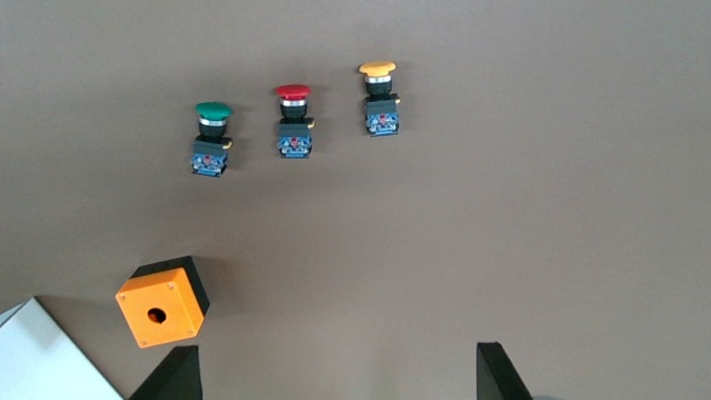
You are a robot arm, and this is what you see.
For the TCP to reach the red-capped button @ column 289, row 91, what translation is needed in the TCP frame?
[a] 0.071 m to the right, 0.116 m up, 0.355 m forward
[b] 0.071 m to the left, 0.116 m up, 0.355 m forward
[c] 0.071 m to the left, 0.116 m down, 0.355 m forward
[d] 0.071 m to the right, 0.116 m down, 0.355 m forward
b
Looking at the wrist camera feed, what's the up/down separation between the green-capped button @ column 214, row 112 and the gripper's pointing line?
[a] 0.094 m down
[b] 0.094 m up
b
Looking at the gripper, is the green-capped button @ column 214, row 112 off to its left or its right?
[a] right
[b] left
b
